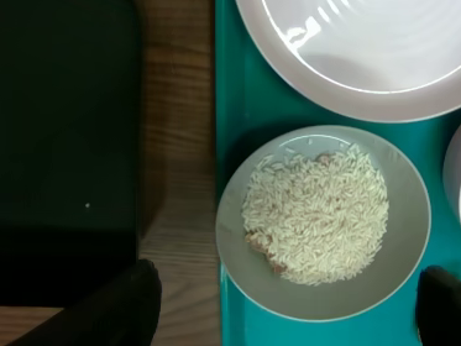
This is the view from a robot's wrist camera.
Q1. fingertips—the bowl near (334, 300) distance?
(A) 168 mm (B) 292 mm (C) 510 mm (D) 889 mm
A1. (A)

